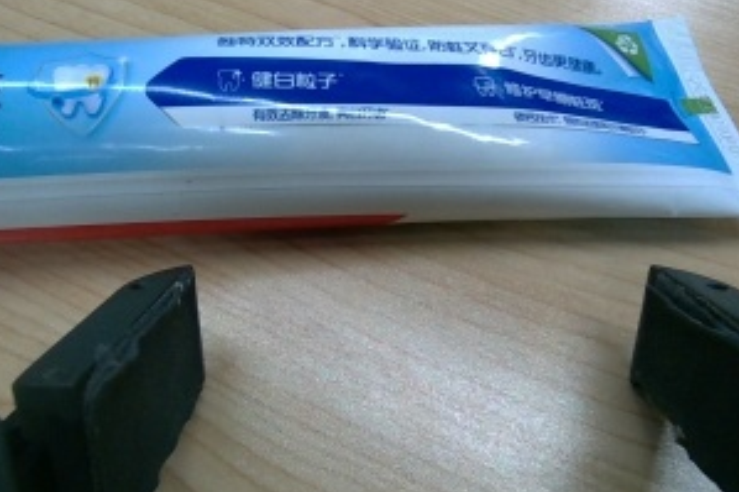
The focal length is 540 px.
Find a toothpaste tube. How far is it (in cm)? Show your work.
Location: (339, 127)
Endpoints: (308, 33), (315, 224)
Size in the image = sqrt((315 - 308)^2 + (224 - 33)^2) = 191 px
Real size ≈ 3.7 cm
Depth = focal length * real size / size in the image = 540 * 3.7 / 191 = 10.5 cm
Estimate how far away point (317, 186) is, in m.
0.10
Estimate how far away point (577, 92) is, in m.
0.11
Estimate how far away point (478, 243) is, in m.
0.12
